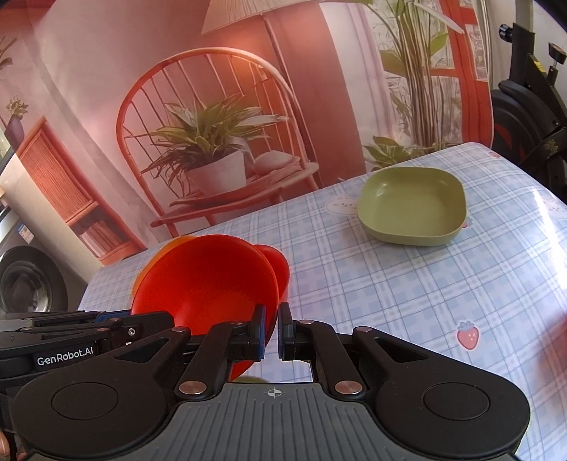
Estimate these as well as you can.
* **point column 231, row 286 depth value:** 19cm
* **deeper of point column 124, row 269 and point column 257, row 22:** point column 124, row 269
* **dist point column 346, row 276 to point column 257, row 22:** 47cm
* **viewer distance to point column 346, row 276:** 31cm
* **point column 262, row 56 z distance from camera:** 41cm
* **point column 454, row 305 / point column 231, row 286 distance:** 22cm
